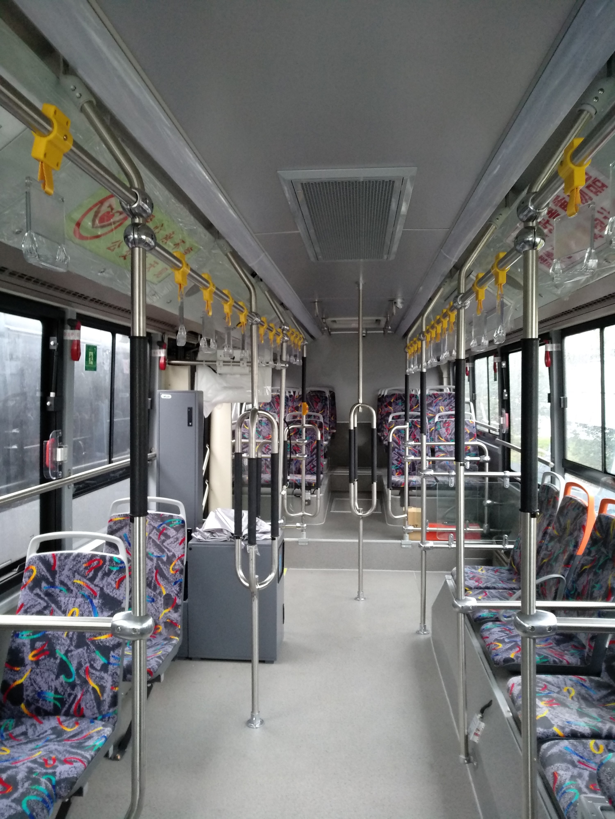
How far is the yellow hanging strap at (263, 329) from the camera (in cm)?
272.0
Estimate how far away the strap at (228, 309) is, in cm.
199.0
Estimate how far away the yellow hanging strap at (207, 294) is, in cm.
171.5
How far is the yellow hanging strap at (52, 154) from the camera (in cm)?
84.5
